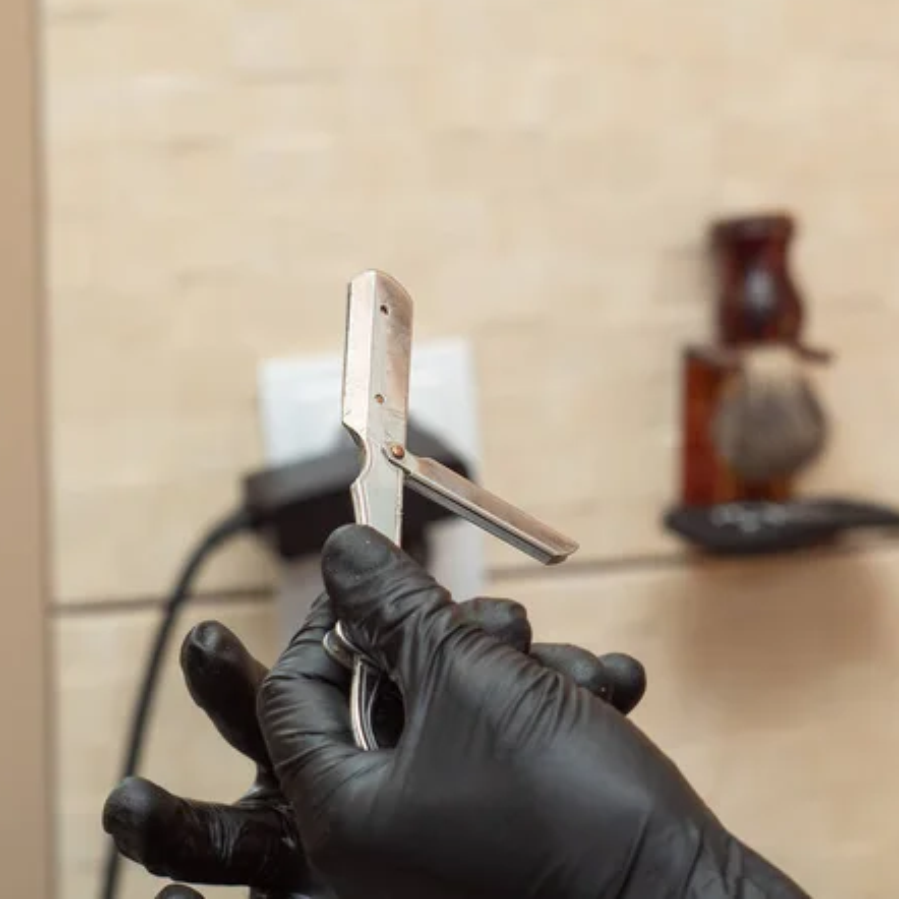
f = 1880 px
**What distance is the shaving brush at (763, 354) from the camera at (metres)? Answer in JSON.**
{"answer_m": 0.772}

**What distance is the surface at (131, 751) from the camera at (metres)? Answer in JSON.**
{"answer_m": 0.731}

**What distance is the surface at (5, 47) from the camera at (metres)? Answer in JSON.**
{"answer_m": 0.712}

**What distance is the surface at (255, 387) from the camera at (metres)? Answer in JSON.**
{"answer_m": 0.749}

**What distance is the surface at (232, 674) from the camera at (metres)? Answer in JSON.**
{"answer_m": 0.601}

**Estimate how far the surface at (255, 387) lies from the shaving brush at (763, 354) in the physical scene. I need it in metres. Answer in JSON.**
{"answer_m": 0.207}

